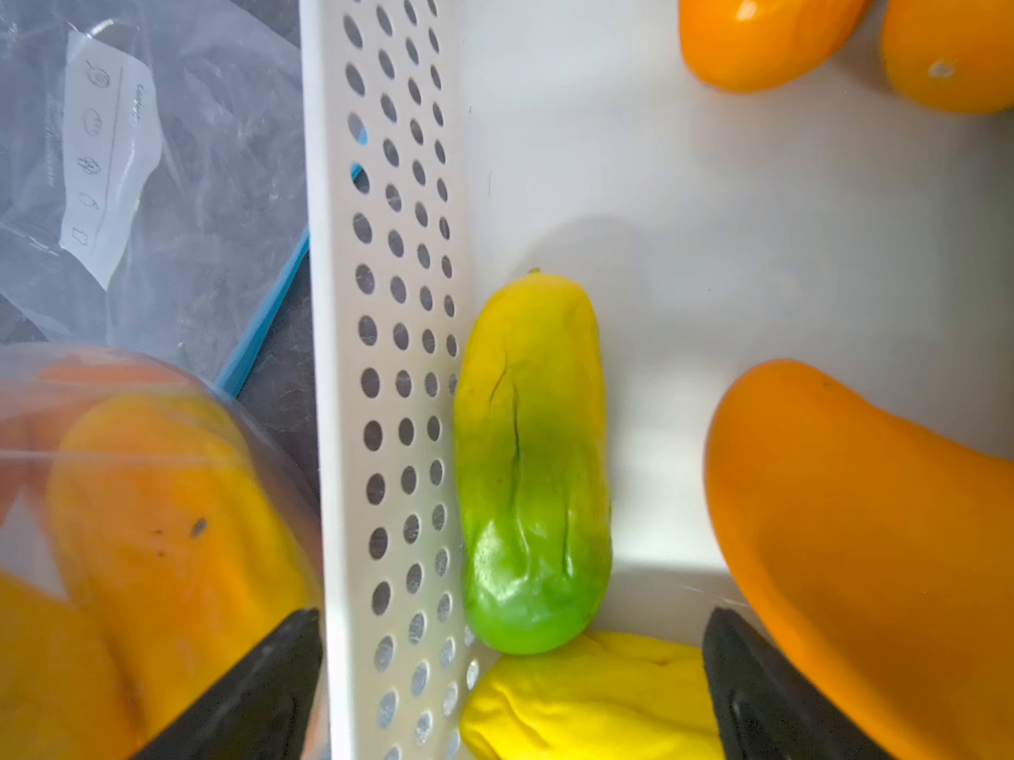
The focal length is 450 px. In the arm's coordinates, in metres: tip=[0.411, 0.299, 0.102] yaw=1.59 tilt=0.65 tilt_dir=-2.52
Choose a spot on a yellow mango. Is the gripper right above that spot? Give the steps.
Yellow mango: pixel (593, 714)
Where the gripper would land: (561, 580)
Gap right in the image ≈ 0.008 m
Gap up in the image ≈ -0.036 m
Image right, in the arm's axes = (cos(yaw), sin(yaw)) = (cos(1.59), sin(1.59)) = (-0.019, 1.000)
Image up, in the arm's axes = (-sin(yaw), cos(yaw)) = (-1.000, -0.019)
Move = gap right × image right + gap up × image up = 0.008 × (-0.019, 1.000) + (-0.036) × (-1.000, -0.019) = (0.036, 0.009) m
New position = tip + move = (0.411, 0.299) + (0.036, 0.009) = (0.447, 0.308) m
Length of the move = √(0.036² + 0.009²) = 0.037 m
Lined up (within 0.02 m)? 0.037 ≥ 0.02, so no
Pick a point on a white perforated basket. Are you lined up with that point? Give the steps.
White perforated basket: pixel (392, 344)
Where the gripper would land: (561, 580)
Gap right in the image ≈ -0.049 m
Gap up in the image ≈ 0.066 m
Image right, in the arm's axes = (cos(yaw), sin(yaw)) = (cos(1.59), sin(1.59)) = (-0.019, 1.000)
Image up, in the arm's axes = (-sin(yaw), cos(yaw)) = (-1.000, -0.019)
Move = gap right × image right + gap up × image up = -0.049 × (-0.019, 1.000) + 0.066 × (-1.000, -0.019) = (-0.065, -0.050) m
New position = tip + move = (0.411, 0.299) + (-0.065, -0.050) = (0.346, 0.249) m
Length of the move = √((-0.065)² + (-0.050)²) = 0.082 m
Lined up (within 0.02 m)? 0.082 ≥ 0.02, so no
